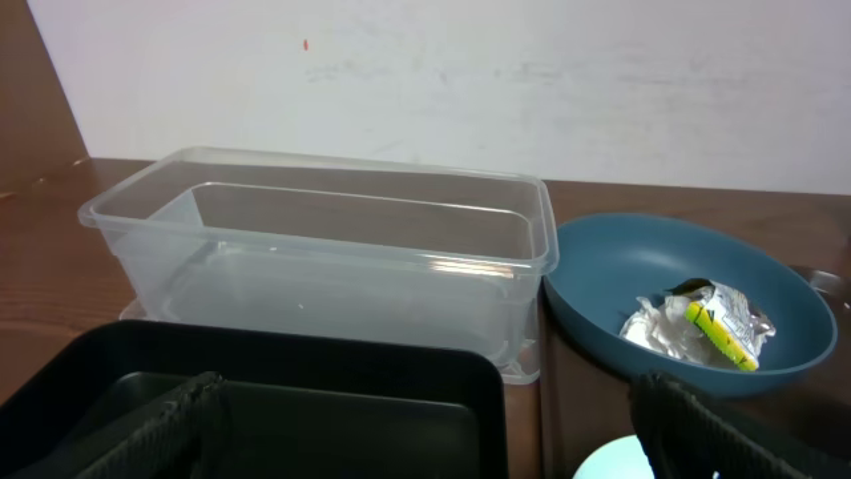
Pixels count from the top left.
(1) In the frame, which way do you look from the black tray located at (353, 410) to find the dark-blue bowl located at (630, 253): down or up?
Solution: up
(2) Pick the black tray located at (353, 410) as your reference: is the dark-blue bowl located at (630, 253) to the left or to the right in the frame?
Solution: right
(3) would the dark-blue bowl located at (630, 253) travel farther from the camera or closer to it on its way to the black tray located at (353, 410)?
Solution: closer
